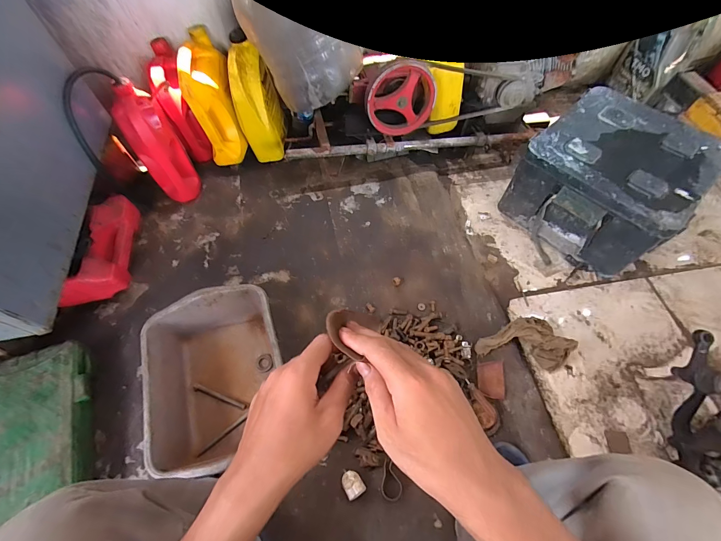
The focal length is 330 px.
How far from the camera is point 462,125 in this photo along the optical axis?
3.361ft

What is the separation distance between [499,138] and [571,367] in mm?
673

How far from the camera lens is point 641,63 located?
1104 mm

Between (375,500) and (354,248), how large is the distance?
58.5 centimetres

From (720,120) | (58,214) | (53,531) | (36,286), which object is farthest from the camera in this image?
(720,120)

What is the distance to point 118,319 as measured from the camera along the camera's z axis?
839 mm

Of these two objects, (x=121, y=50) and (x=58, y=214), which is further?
(x=121, y=50)

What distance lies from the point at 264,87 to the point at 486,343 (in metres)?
0.91

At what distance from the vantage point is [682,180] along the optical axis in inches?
29.78

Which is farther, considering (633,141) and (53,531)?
(633,141)

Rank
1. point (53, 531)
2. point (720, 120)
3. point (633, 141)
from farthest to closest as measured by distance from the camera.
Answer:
point (720, 120) → point (633, 141) → point (53, 531)

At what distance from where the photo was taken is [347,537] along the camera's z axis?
0.61m

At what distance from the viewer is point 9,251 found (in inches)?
22.53

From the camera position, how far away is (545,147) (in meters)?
0.81

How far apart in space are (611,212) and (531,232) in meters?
0.22

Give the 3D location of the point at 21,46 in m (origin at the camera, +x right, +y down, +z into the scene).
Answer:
(-0.711, -0.470, 0.692)

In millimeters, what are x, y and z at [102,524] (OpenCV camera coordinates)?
(-203, 199, 259)

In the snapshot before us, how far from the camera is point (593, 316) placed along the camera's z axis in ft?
2.74

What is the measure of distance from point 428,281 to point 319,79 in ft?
1.89

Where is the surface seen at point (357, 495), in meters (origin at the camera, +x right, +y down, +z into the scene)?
(-0.005, 0.418, 0.614)

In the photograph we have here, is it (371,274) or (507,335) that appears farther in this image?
(371,274)

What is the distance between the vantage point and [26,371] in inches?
27.50

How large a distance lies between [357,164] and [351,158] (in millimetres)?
32
